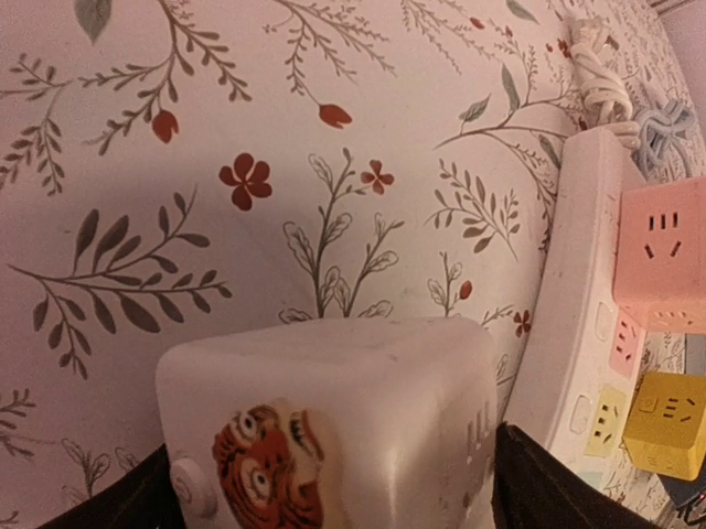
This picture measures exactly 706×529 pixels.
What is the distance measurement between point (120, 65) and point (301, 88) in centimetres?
6.2

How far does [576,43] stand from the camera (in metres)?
0.200

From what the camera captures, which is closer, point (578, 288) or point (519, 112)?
point (578, 288)

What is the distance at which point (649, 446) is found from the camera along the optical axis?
179mm

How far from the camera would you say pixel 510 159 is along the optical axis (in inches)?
6.34

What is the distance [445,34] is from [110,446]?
209mm

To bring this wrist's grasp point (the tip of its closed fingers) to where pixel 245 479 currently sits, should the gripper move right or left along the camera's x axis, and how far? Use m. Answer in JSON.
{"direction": "left", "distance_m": 0.019}

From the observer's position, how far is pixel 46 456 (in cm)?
7.6

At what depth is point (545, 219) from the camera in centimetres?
16.9

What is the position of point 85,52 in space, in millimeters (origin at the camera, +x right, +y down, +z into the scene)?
(-86, -67, 89)

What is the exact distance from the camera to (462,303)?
141mm

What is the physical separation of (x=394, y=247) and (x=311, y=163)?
4.0cm

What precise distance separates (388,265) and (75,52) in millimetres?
131

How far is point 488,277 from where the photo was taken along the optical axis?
5.83 inches

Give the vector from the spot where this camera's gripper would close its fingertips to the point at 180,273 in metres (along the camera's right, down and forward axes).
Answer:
(-0.049, -0.048, 0.006)

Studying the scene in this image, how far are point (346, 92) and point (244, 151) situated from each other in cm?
4.5

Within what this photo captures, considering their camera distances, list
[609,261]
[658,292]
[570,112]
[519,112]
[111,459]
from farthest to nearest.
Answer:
[570,112], [519,112], [609,261], [658,292], [111,459]

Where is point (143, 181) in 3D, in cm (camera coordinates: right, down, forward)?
(-6.0, -2.3, 9.7)

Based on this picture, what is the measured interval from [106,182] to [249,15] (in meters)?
0.077

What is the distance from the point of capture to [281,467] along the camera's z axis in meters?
0.053

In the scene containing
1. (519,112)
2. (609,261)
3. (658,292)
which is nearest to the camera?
(658,292)

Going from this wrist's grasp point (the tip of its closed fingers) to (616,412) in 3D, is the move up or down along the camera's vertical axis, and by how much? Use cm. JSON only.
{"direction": "down", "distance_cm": 2.4}

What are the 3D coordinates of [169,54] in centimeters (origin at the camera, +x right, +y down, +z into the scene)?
(-5.9, -6.7, 10.1)

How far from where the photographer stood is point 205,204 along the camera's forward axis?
0.104 metres

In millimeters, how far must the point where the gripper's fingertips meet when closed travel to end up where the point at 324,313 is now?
43

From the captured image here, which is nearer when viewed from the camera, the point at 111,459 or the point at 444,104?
the point at 111,459
